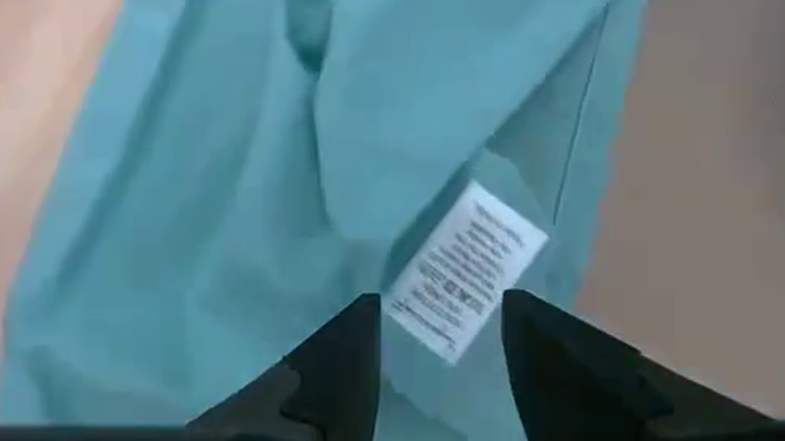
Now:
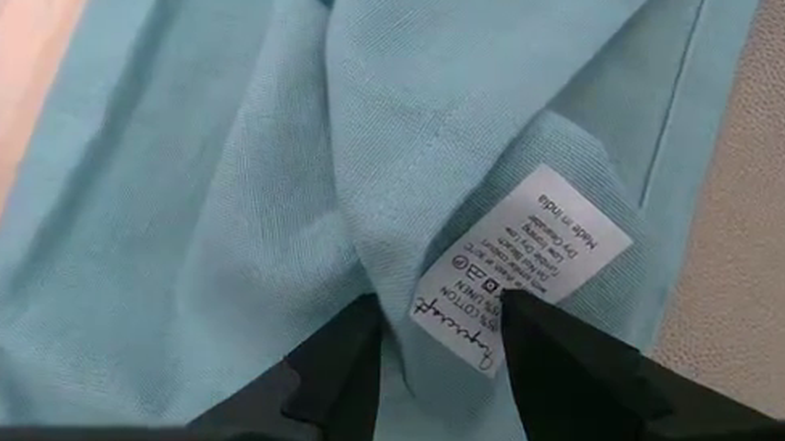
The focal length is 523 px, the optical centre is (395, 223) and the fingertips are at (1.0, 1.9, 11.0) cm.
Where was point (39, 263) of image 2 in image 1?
[69, 276]
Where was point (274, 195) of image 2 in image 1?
[277, 214]
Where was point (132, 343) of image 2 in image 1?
[156, 341]
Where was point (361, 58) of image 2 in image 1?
[342, 109]
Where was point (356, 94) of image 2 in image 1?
[339, 135]
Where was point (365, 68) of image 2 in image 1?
[346, 116]
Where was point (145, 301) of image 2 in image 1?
[166, 306]
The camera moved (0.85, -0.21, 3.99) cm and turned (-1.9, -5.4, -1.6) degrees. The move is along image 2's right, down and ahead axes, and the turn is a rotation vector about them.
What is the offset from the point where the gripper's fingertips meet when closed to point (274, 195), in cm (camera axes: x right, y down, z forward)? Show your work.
Same point in image 1: (277, 214)
Lens distortion: small
Without the rotation = (277, 214) rotated by (1.9, 5.4, 1.6) degrees = (328, 194)
Disparity in x = 328 - 274 = 54 px
Pixels from centre = 328 - 395 = -67 px
Depth = (focal length * move right - pixels from centre * move ahead) / disparity = (523 * 0.85 - (-67) * 3.99) / 54 = (444.55 - (-267.33)) / 54 = 711.88 / 54 = 13.2 cm
Right of the camera = (x - centre x) * depth / focal length = (274 - 395) * 13.2 / 523 = -3.1 cm
Down from the camera = (y - centre y) * depth / focal length = (195 - 223) * 13.2 / 523 = -0.7 cm
Offset = (right, down, depth) - fingertips = (-3.1, -0.7, 13.2) - (1.0, 1.9, 11.0) = (-4.1, -2.6, 2.2) cm
If I closed now, would that point be between the fingertips? no
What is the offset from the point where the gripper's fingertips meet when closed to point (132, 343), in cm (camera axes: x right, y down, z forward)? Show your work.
Same point in image 1: (156, 341)
Lens distortion: small
Without the rotation = (156, 341) rotated by (1.9, 5.4, 1.6) degrees = (212, 313)
Disparity in x = 212 - 132 = 80 px
Pixels from centre = 212 - 395 = -183 px
Depth = (focal length * move right - pixels from centre * move ahead) / disparity = (523 * 0.85 - (-183) * 3.99) / 80 = (444.55 - (-730.17)) / 80 = 1174.72 / 80 = 14.7 cm
Right of the camera = (x - centre x) * depth / focal length = (132 - 395) * 14.7 / 523 = -7.4 cm
Down from the camera = (y - centre y) * depth / focal length = (343 - 223) * 14.7 / 523 = 3.4 cm
Offset = (right, down, depth) - fingertips = (-7.4, 3.4, 14.7) - (1.0, 1.9, 11.0) = (-8.4, 1.5, 3.7) cm
If I closed now, would that point be between the fingertips? no
